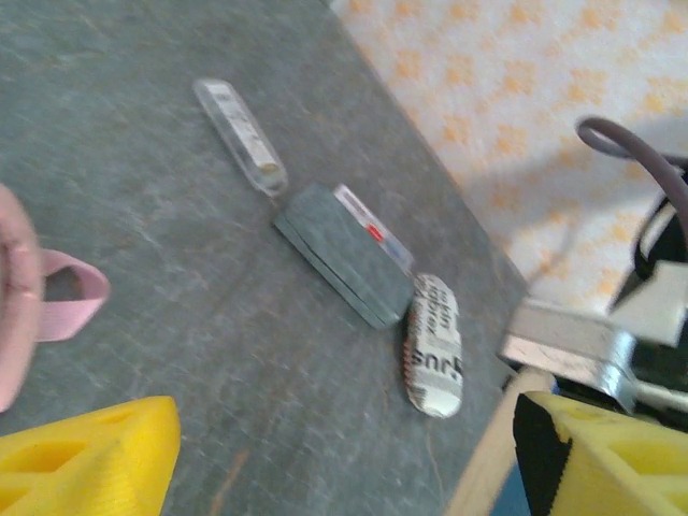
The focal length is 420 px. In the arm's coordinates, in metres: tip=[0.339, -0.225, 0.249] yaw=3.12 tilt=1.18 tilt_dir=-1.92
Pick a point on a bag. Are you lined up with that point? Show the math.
Bag: at (29, 321)
Where the gripper would land, going straight down: (105, 500)
Error right in the picture ≈ -0.071 m
Error up in the picture ≈ 0.072 m
Picture right, in the arm's axes = (cos(yaw), sin(yaw)) = (cos(3.12), sin(3.12)) = (-1.000, 0.022)
Picture up, in the arm's axes = (-sin(yaw), cos(yaw)) = (-0.022, -1.000)
Move = error right × picture right + error up × picture up = -0.071 × (-1.000, 0.022) + 0.072 × (-0.022, -1.000) = (0.069, -0.074) m
Target = tip + move = (0.339, -0.225) + (0.069, -0.074) = (0.408, -0.299) m
Length of the move = √(0.069² + (-0.074)²) = 0.101 m
Lined up (within 0.02 m)? 0.101 ≥ 0.02, so no
